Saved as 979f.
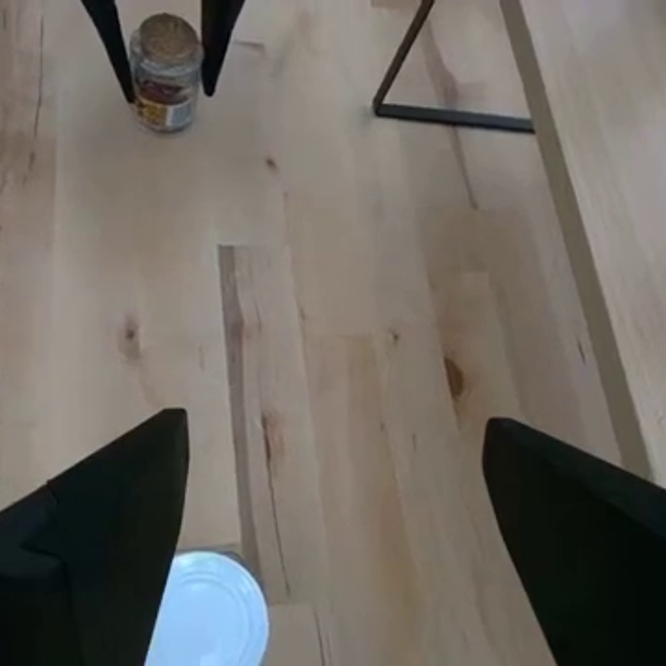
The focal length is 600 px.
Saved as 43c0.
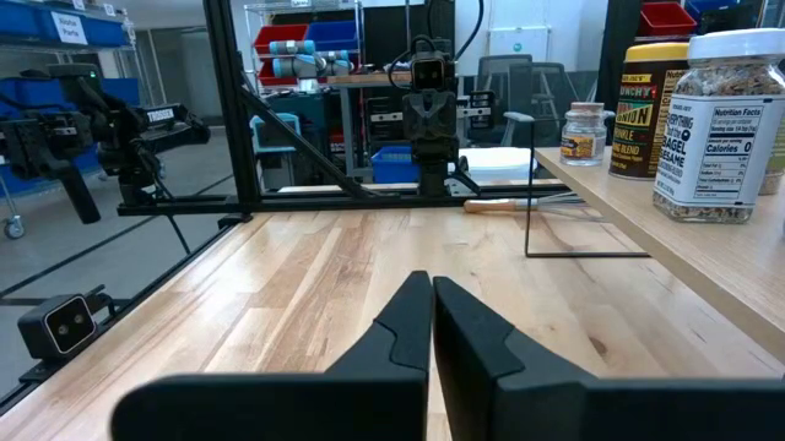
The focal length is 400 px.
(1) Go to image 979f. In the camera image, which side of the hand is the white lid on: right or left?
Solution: left
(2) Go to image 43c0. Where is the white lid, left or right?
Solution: right
